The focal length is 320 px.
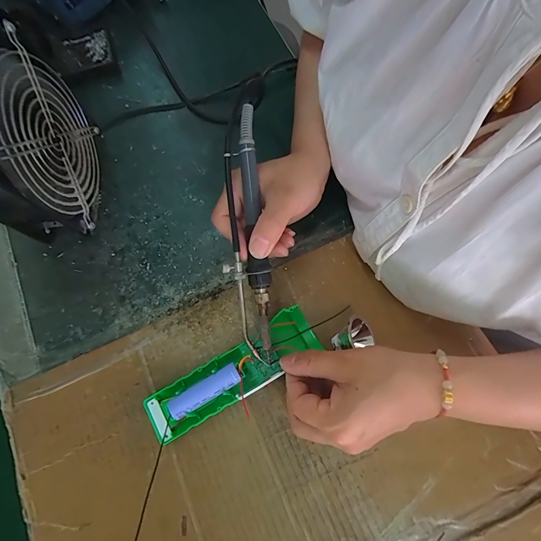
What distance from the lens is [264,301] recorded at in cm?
26.6

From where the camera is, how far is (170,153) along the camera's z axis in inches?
14.76

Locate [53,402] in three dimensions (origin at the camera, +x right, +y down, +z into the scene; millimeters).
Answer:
(-197, 120, 293)

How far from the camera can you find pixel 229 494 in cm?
27.1

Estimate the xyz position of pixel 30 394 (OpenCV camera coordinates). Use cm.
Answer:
(-21.8, 11.3, 29.3)

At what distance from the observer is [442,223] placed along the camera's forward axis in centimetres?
21.7

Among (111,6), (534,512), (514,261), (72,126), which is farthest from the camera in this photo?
(111,6)

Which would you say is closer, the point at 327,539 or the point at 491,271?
the point at 491,271

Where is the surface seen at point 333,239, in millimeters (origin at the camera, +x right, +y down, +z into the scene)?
(65, -32, 336)

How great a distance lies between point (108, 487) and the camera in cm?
27.5

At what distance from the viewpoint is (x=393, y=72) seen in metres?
0.206

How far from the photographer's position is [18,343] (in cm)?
31.1

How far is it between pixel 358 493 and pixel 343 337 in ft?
0.418

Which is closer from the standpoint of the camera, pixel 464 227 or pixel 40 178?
pixel 464 227

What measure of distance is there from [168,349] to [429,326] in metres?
0.245

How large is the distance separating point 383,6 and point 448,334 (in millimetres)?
256

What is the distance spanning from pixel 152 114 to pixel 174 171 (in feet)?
0.257

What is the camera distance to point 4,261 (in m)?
0.330

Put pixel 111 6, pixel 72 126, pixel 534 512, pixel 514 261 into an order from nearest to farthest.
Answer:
1. pixel 514 261
2. pixel 534 512
3. pixel 72 126
4. pixel 111 6

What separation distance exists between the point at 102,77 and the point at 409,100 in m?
0.351

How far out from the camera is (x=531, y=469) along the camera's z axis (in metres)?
0.263

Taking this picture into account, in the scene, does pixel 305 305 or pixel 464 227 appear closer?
pixel 464 227

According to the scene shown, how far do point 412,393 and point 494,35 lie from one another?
206 millimetres
